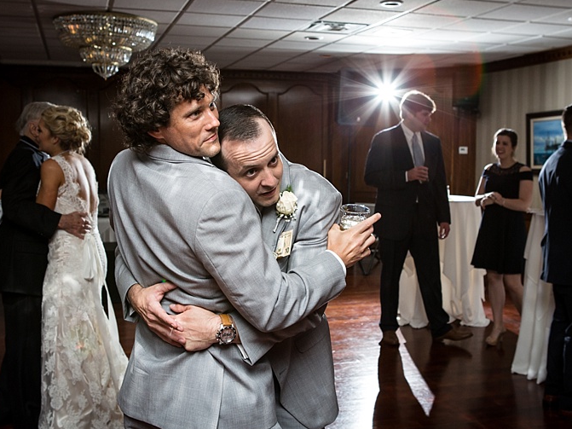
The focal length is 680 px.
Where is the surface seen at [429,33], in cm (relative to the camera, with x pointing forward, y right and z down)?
(674, 142, -179)

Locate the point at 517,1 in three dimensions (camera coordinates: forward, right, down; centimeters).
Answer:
(531, 179, -166)

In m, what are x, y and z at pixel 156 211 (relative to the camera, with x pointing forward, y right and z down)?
(1.48, -0.28, -0.01)

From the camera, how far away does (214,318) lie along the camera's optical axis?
5.10 feet

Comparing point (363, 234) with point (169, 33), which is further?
point (169, 33)

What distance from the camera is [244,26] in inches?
249

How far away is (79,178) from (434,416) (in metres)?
2.09

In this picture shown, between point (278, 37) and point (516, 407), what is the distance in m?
4.60

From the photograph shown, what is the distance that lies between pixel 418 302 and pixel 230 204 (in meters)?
4.21

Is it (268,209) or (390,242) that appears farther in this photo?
(390,242)

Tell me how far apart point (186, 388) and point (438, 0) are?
4.43 metres

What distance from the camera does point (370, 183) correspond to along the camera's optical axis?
4.79 meters

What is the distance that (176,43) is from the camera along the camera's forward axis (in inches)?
284

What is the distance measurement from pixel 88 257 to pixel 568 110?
2460mm

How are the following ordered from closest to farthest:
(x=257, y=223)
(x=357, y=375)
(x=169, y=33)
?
(x=257, y=223)
(x=357, y=375)
(x=169, y=33)

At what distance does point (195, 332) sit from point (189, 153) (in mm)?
404

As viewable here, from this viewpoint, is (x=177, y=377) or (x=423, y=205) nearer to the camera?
(x=177, y=377)

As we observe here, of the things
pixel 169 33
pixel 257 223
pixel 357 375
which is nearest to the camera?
pixel 257 223

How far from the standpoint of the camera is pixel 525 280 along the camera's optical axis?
13.3 feet

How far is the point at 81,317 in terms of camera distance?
3.10 m

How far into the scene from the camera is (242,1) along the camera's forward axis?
5.24 metres

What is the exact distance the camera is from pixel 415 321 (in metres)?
5.35

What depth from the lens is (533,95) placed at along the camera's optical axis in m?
8.51
